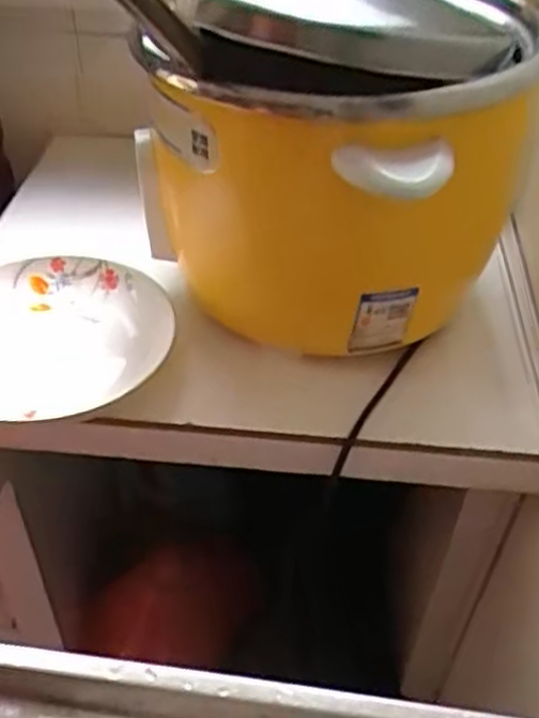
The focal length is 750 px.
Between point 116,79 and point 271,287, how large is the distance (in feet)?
1.443

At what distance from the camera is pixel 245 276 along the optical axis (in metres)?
0.617

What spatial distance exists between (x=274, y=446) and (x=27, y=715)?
0.244 metres

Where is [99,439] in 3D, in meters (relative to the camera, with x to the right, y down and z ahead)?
(-0.130, 0.062, 0.573)

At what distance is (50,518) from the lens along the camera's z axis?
704 mm

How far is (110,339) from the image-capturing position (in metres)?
0.642

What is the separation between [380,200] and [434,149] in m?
0.101

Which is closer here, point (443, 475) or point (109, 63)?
point (443, 475)

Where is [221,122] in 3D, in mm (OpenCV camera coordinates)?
(-30, -151, 485)

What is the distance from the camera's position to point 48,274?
66.0cm

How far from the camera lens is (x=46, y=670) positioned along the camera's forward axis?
46.0 cm

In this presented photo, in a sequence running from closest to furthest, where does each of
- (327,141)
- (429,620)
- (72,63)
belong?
(327,141) < (429,620) < (72,63)

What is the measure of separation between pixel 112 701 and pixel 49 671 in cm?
4.4

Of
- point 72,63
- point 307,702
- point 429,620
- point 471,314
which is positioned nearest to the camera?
point 307,702

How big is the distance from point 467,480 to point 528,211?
0.297 meters

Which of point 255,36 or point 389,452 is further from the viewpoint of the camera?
point 389,452

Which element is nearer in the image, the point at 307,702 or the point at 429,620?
the point at 307,702

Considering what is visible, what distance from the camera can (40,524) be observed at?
2.315ft

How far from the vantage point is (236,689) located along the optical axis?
0.447 m

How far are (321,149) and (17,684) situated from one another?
0.393 meters

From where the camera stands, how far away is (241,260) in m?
0.609

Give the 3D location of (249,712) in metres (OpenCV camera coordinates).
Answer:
(-0.012, 0.215, 0.451)

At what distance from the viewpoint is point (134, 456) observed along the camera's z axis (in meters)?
0.584
